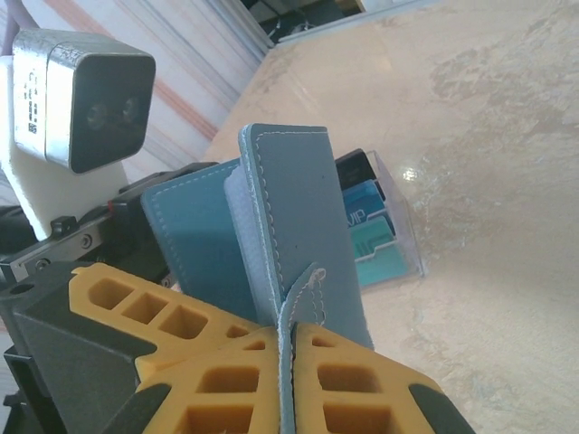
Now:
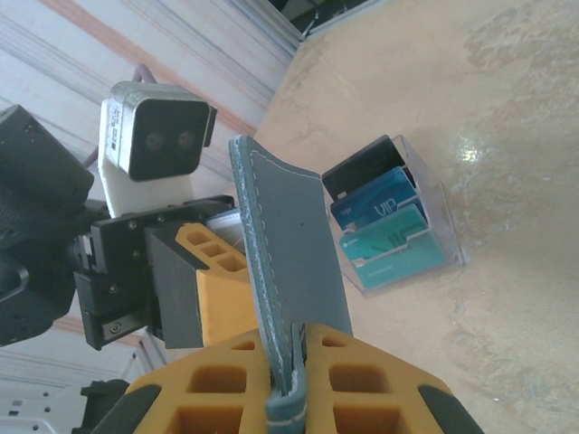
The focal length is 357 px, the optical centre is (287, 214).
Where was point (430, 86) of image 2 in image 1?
[397, 108]
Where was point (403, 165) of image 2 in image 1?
[374, 178]
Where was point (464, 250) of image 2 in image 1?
[424, 263]
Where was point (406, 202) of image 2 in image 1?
[376, 214]
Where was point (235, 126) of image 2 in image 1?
[196, 122]
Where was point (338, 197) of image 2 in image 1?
hidden
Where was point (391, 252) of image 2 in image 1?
[357, 260]
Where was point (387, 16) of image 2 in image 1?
[358, 37]
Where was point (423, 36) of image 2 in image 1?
[392, 61]
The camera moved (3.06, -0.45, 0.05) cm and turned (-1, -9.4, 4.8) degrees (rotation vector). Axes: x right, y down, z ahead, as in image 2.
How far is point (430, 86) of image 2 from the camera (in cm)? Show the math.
Same point in image 1: (397, 108)
Lens distortion: small
With the camera's turn undone = (397, 108) rotated by (1, 9.4, -4.8) degrees = (455, 82)
Parallax in x = 455 − 430 = 25 px
Pixels from centre = 455 − 287 = 168 px
Depth = (focal length × move right − pixels from centre × move ahead) / parallax = (357 × 3.06 − 168 × 0.05) / 25 = (1092.42 − 8.4) / 25 = 1084.02 / 25 = 43.4 cm
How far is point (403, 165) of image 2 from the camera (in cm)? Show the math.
Same point in image 1: (374, 178)
Lens distortion: small
With the camera's turn undone = (374, 178) rotated by (1, 9.4, -4.8) degrees = (436, 159)
Parallax in x = 436 − 403 = 33 px
Pixels from centre = 436 − 287 = 149 px
Depth = (focal length × move right − pixels from centre × move ahead) / parallax = (357 × 3.06 − 149 × 0.05) / 33 = (1092.42 − 7.45) / 33 = 1084.97 / 33 = 32.9 cm
